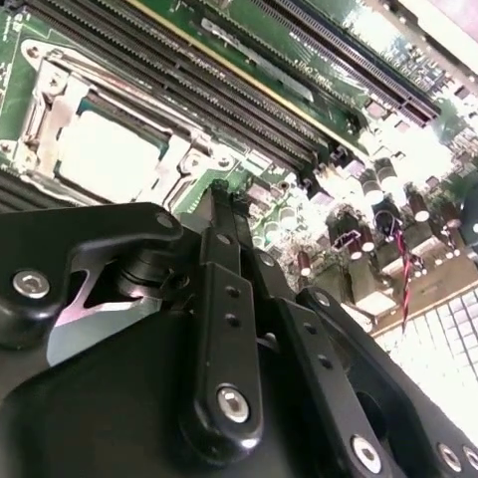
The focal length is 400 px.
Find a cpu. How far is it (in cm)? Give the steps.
Pixel: (111, 151)
Endpoints: (62, 135), (151, 183)
Span in the image = √((151 - 62)² + (183 - 135)²) = 101 px
True span ≈ 4.7 cm
Depth = focal length · true span / span in the image = 400 · 4.7 / 101 = 18.6 cm
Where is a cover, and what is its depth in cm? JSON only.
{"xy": [57, 95], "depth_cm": 16.8}
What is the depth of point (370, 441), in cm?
6.7
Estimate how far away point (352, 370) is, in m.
0.098
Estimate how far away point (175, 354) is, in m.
0.076
